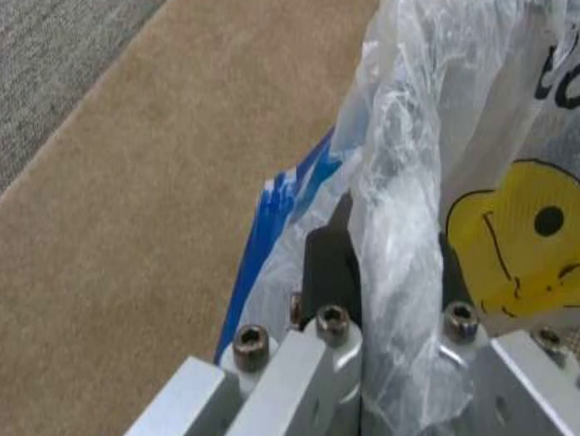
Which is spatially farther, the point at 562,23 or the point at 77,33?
the point at 77,33

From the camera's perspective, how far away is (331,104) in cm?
65.9

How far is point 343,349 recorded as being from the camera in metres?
0.089

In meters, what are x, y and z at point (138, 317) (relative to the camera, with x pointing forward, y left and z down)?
(0.461, 0.163, 0.081)

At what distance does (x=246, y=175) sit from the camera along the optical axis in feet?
1.858

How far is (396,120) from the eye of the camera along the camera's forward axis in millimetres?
104

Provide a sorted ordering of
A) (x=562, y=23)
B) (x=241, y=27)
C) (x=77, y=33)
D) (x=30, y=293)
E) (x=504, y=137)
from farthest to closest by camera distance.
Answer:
(x=241, y=27) > (x=77, y=33) > (x=30, y=293) > (x=504, y=137) > (x=562, y=23)

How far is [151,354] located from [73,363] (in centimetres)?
7.3

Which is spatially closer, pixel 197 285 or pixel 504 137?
pixel 504 137

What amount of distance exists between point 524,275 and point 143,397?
0.371 meters

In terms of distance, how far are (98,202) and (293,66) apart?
332 millimetres

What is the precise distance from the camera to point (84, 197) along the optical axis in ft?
1.631

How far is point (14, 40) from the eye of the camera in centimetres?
55.6

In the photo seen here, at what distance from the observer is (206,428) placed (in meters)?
0.076

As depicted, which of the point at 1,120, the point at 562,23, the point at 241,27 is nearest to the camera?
the point at 562,23

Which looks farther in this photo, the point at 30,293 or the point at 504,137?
the point at 30,293

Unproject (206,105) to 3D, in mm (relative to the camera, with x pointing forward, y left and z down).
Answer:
(594, 116, -119)

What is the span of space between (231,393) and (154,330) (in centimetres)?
40.6

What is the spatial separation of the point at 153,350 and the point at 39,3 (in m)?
0.397

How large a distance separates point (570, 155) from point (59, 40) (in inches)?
23.83

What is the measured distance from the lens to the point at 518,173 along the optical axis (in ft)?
0.636

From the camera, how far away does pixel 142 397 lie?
432mm

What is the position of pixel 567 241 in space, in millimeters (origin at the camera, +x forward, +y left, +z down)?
(200, -146, 9)
